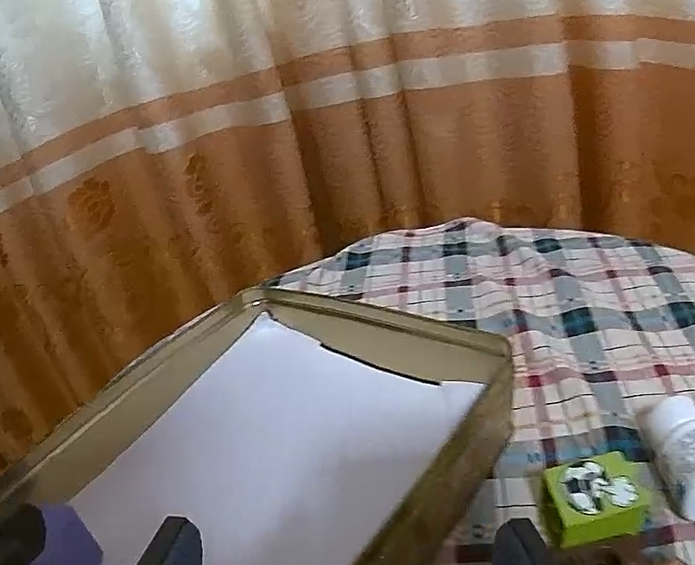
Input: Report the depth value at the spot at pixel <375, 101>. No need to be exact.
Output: 58 cm
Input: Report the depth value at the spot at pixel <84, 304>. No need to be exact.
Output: 74 cm
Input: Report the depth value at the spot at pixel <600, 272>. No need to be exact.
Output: 37 cm
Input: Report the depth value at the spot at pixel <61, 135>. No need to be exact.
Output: 64 cm
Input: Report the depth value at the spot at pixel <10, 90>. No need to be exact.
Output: 58 cm
